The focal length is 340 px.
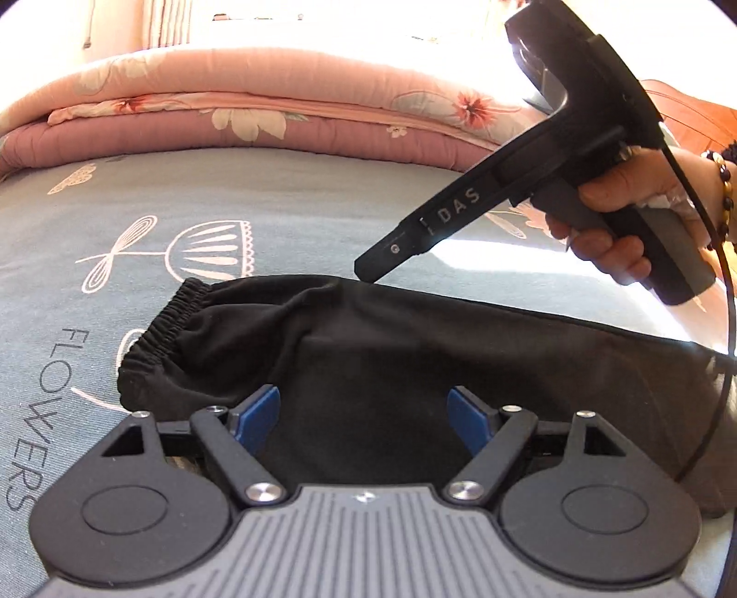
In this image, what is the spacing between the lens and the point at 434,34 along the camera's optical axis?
154.1cm

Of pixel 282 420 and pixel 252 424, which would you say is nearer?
pixel 252 424

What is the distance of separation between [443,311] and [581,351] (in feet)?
0.43

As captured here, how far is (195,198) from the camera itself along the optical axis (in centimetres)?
34.6

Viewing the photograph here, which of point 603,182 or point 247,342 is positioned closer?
point 603,182

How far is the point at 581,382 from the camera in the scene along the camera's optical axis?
0.733 feet

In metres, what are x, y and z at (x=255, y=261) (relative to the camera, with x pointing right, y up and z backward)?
(-0.090, 0.040, -0.273)

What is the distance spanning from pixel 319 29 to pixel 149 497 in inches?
83.13

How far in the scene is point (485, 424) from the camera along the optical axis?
0.10 metres

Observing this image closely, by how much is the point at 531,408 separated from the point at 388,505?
18.0cm

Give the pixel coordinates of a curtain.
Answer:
(168, 20)

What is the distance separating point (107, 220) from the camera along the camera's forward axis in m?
0.29

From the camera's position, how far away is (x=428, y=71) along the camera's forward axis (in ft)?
1.56

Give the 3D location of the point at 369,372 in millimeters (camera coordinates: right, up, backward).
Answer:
(3, -36, -193)

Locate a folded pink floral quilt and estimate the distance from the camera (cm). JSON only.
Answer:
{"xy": [276, 123], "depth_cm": 49.5}

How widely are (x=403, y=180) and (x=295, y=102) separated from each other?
229mm

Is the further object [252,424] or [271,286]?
[271,286]

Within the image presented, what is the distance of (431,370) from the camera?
7.99 inches

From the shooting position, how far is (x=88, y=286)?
212 millimetres
